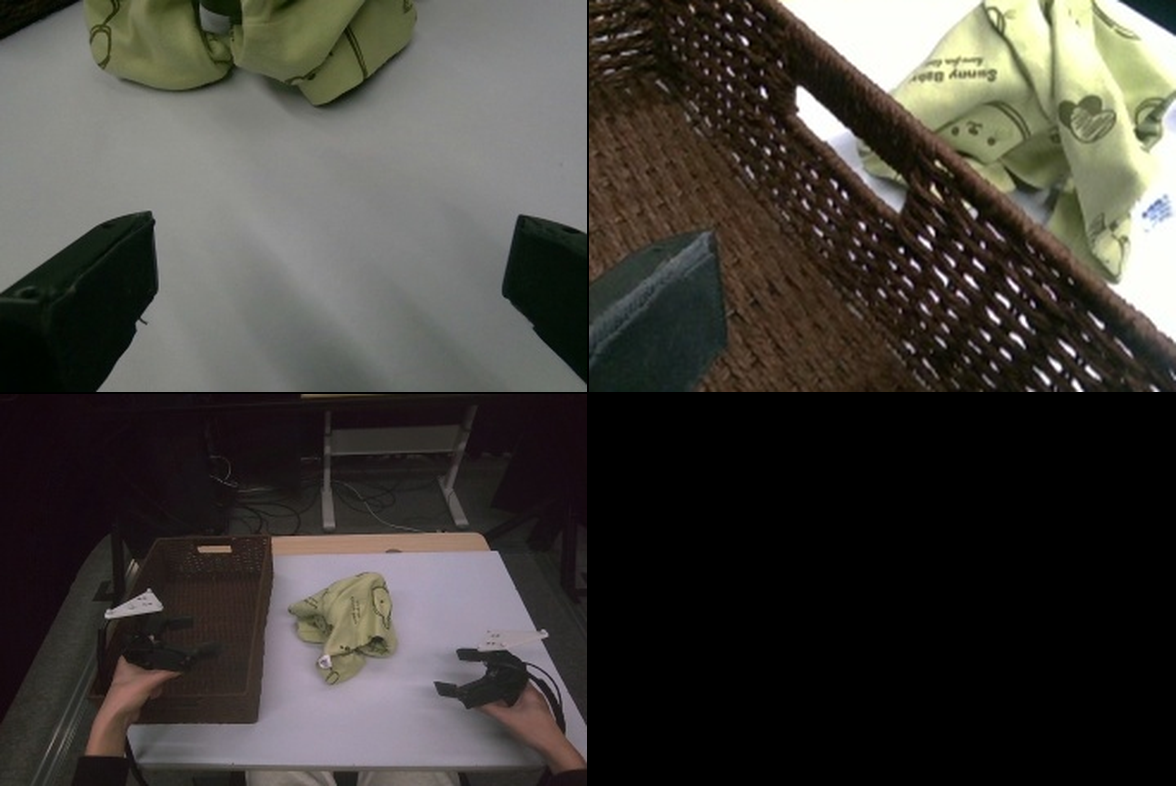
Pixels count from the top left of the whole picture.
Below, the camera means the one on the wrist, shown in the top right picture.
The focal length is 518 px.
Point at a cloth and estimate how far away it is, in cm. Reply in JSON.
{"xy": [1045, 80], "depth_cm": 28.7}
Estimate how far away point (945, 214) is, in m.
0.198
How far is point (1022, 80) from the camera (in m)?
0.290
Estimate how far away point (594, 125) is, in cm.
30.1
